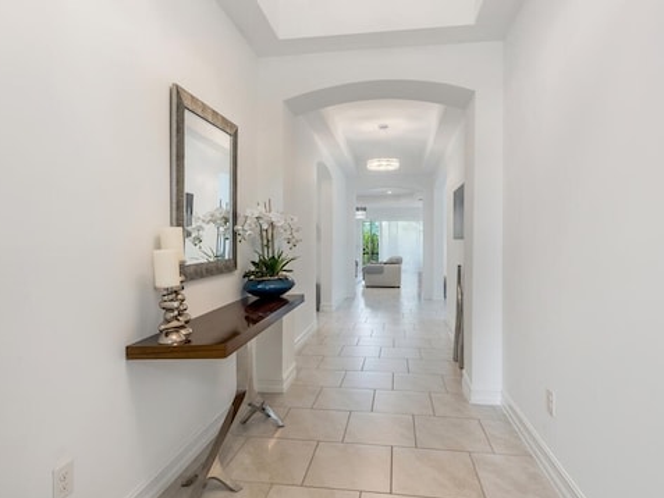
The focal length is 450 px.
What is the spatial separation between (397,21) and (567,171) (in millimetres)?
1674

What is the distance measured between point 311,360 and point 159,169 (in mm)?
2996

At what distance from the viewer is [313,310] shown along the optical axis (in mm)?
5966

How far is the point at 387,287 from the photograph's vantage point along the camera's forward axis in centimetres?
1156

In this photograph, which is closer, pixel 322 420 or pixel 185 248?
pixel 185 248

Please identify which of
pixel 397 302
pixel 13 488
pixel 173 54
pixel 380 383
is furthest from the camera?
pixel 397 302

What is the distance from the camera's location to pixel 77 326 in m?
1.55

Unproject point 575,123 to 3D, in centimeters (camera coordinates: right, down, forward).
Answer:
(106, -55, 201)

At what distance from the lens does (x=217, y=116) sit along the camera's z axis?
8.83 ft

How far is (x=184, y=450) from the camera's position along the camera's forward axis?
2403mm

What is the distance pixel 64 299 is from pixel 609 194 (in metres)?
1.96

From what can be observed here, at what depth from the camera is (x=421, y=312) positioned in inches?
304

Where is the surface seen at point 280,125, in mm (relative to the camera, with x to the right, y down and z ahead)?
(-416, -988, 3572)

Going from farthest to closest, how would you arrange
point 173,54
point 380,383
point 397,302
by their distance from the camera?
point 397,302, point 380,383, point 173,54

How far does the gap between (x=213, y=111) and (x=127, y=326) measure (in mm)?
1386

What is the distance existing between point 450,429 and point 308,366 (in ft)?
5.61

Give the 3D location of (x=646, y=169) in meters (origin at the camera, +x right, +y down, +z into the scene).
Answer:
(0.99, -0.25, 1.47)

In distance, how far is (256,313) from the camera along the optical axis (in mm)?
2543

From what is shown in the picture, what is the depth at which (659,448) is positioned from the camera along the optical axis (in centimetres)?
144

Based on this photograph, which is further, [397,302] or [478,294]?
[397,302]

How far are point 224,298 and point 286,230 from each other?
0.61 meters

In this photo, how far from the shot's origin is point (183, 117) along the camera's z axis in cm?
223
